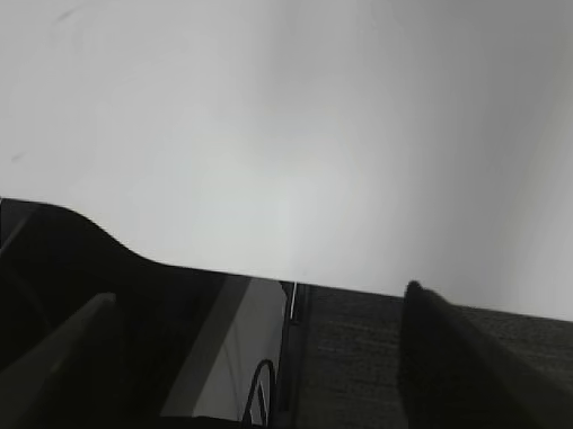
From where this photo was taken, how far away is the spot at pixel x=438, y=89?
~25.4 centimetres
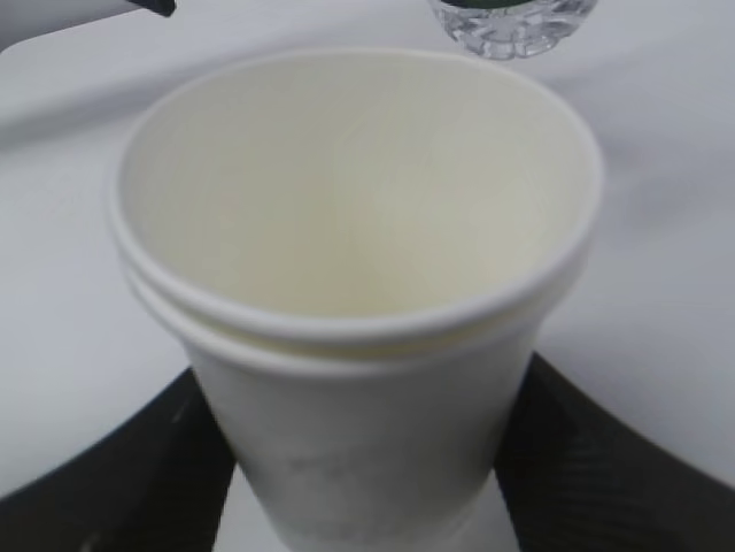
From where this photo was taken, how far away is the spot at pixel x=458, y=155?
~11.0 centimetres
